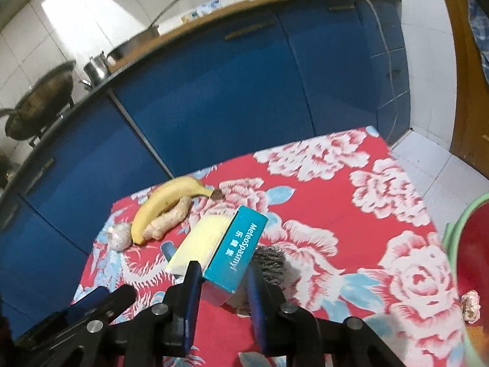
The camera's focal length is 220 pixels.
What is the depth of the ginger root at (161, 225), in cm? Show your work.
True size ~ 9.5 cm
Edge pixels: (145, 239), (191, 200)
Size in the image = sqrt((191 - 145)**2 + (239 - 200)**2) = 60 px
Distance = focal length * true size / size in the image = 220 * 9.5 / 60 = 34.8 cm
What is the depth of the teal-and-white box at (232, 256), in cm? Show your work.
True size ~ 2.0 cm
Edge pixels: (217, 248), (248, 264)
Size in the image = sqrt((248 - 217)**2 + (264 - 248)**2) = 35 px
Distance = focal length * true size / size in the image = 220 * 2.0 / 35 = 12.6 cm
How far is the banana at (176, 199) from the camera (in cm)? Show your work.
True size ~ 13.3 cm
Edge pixels: (131, 226), (203, 184)
Size in the image = sqrt((203 - 131)**2 + (226 - 184)**2) = 83 px
Distance = focal length * true size / size in the image = 220 * 13.3 / 83 = 35.3 cm
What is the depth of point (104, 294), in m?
0.191
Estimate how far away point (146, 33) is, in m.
0.497
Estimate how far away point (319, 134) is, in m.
0.663
